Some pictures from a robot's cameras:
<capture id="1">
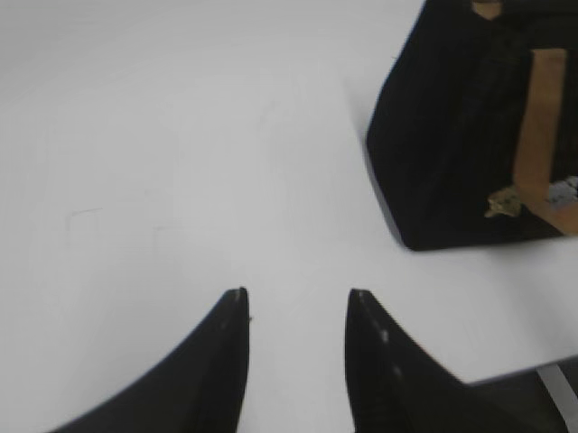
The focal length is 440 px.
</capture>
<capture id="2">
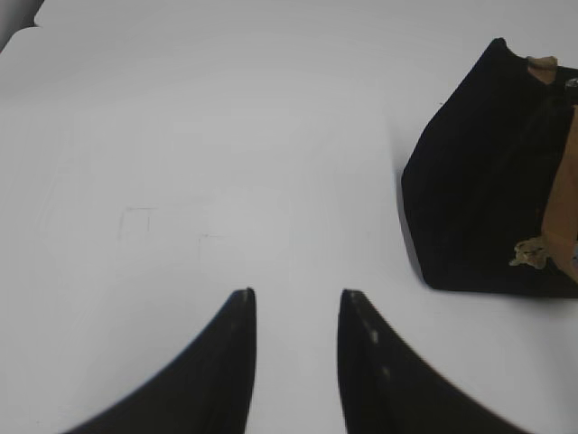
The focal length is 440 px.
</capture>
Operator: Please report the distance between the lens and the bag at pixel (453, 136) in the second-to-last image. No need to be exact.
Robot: 34 centimetres
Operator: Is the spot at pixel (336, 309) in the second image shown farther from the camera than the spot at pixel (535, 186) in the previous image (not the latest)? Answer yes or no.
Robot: Yes
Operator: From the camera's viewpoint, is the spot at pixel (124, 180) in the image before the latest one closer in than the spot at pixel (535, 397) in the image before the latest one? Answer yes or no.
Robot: No
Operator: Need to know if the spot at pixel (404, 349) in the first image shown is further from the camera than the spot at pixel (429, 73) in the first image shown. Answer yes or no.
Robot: No
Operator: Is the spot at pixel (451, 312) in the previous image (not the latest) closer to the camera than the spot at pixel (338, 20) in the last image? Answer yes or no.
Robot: Yes
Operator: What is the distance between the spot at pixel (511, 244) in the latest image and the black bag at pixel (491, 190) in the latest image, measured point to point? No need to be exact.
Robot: 5 centimetres
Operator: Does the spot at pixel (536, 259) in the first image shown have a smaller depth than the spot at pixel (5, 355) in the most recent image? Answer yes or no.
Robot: No
